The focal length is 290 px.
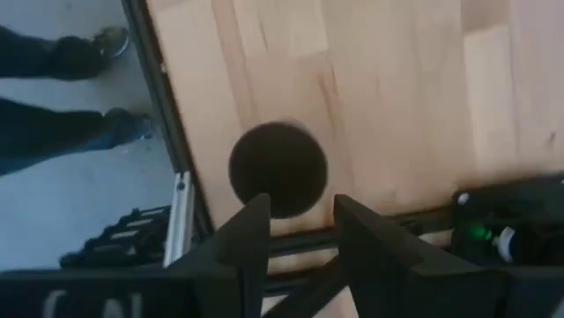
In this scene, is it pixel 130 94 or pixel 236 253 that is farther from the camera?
pixel 130 94

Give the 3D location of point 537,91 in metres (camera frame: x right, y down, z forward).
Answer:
(0.275, -0.072, 0.309)

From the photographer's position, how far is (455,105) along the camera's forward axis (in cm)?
31.8

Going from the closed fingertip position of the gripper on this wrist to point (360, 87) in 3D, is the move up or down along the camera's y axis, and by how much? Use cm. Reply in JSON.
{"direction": "up", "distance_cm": 9.7}

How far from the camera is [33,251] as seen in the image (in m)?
1.365

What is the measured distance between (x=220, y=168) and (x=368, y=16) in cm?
23.6

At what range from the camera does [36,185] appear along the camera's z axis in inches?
50.63

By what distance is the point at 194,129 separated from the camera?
13.60 inches

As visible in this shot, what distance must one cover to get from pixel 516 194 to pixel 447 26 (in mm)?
196

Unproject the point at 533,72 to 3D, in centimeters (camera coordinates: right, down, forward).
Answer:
(26.8, -9.1, 30.5)

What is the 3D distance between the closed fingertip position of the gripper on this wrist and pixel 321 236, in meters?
0.250

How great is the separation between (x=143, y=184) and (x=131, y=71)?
0.464 metres

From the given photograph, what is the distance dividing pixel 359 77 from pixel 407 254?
285mm

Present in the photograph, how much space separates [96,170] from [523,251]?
141.7cm

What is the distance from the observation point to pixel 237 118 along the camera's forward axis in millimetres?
339

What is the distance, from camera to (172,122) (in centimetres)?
34.2

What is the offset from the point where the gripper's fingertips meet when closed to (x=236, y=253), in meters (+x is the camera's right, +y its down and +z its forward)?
(-0.020, 0.002, -0.047)

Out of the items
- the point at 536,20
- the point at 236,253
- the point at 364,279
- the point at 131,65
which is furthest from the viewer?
the point at 131,65

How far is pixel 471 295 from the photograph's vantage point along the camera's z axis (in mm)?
43

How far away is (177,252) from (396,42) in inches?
12.62

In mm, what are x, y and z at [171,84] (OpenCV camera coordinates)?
(-128, -87, 337)

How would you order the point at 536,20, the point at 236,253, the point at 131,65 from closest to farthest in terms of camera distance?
1. the point at 236,253
2. the point at 536,20
3. the point at 131,65

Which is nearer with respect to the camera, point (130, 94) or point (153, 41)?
point (153, 41)

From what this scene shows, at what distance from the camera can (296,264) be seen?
1.167 ft

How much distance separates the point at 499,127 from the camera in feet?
1.048

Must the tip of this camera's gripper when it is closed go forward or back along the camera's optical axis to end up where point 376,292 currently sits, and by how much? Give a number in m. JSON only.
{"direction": "back", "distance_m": 0.035}
